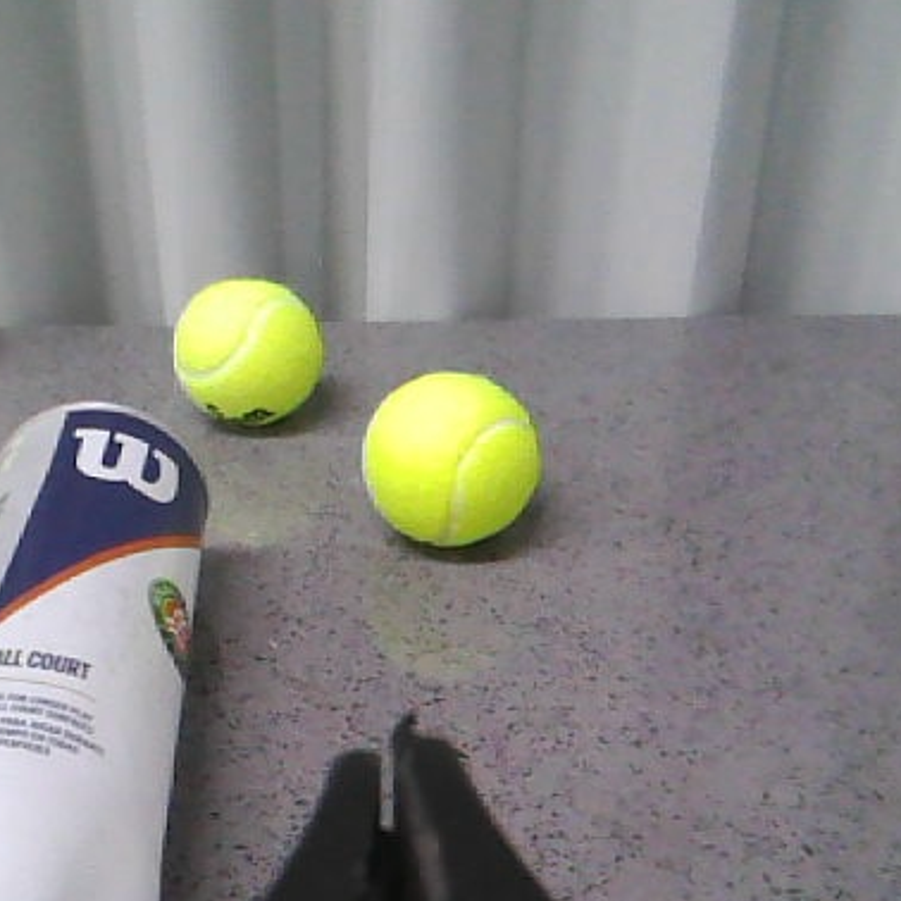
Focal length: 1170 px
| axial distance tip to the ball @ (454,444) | 0.304m. |
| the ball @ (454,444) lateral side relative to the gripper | Right. |
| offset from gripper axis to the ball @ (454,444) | 0.024m right, then 0.054m down. |
